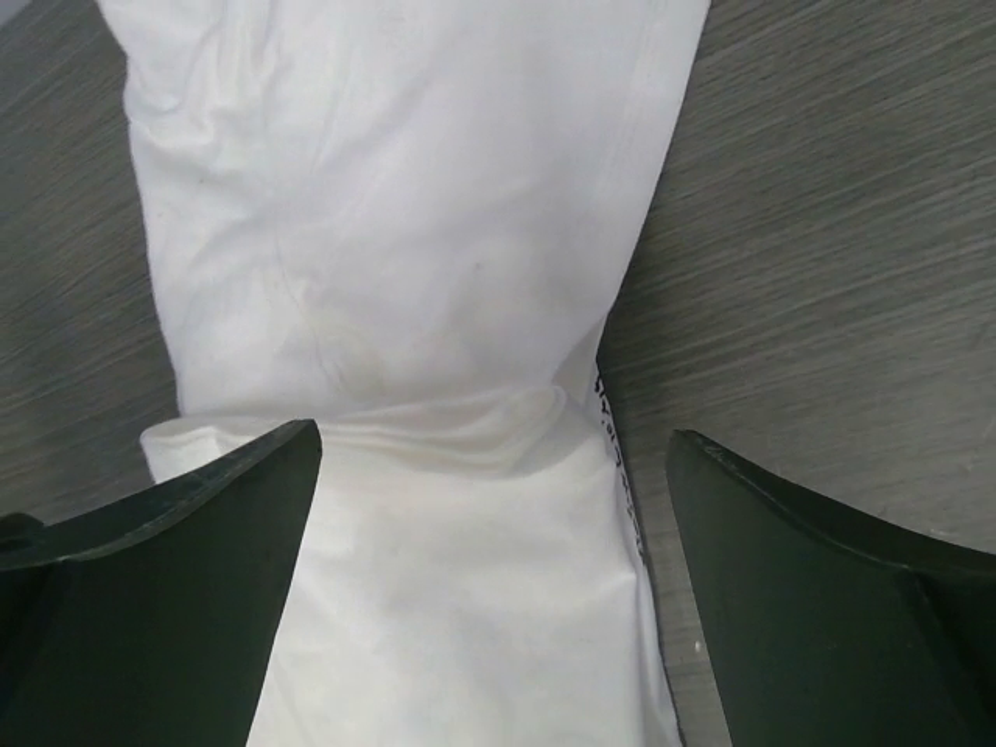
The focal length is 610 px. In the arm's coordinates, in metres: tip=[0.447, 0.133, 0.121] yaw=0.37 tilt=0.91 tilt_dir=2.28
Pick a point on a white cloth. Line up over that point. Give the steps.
White cloth: pixel (396, 193)
Where the gripper would land: (578, 416)
Gap right in the picture: about -0.080 m
Gap up in the picture: about 0.090 m
Picture right, in the arm's axes = (cos(yaw), sin(yaw)) = (cos(0.37), sin(0.37)) = (0.932, 0.362)
Picture up, in the arm's axes = (-sin(yaw), cos(yaw)) = (-0.362, 0.932)
Move = gap right * picture right + gap up * picture up = -0.080 * (0.932, 0.362) + 0.090 * (-0.362, 0.932) = (-0.107, 0.055) m
Target = tip + move = (0.447, 0.133) + (-0.107, 0.055) = (0.340, 0.188) m
Length of the move = sqrt((-0.107)^2 + 0.055^2) = 0.120 m
Lined up already (within 0.02 m)? 0.120 >= 0.02, so no
